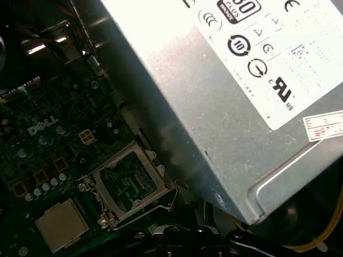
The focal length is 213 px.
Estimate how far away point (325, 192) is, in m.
0.19
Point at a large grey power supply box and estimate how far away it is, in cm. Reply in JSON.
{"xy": [225, 91], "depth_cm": 5.7}
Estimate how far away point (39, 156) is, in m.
0.18
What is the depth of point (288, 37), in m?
0.06
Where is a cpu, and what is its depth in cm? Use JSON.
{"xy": [61, 224], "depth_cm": 16.9}
